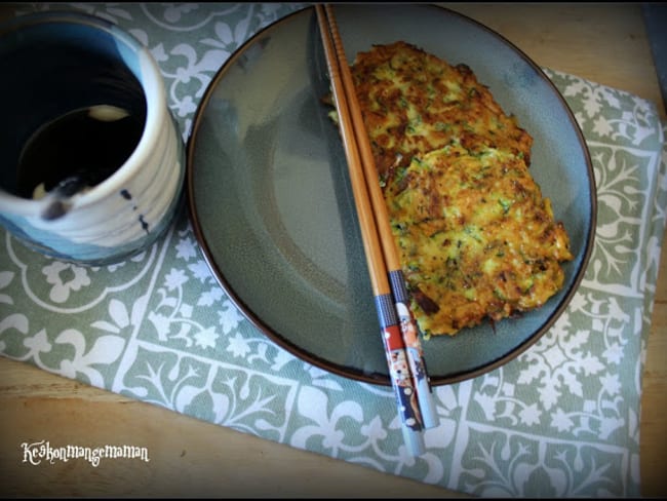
Q1. Give me the width of the chopstick patterned tip at column 414, row 350, please.
A1. 0.8 centimetres.

Q2. Estimate the plate rim's real width, not how big it looks in the image.
A2. 21.0 centimetres.

Q3. what's the real distance the dark liquid in cup at column 78, row 149 to the plate rim at column 312, row 355
A3. 16.2 centimetres.

Q4. What is the length of the chopstick patterned tip at column 414, row 350 at its widest or tallest, whichever is longer?
A4. 8.1 centimetres.

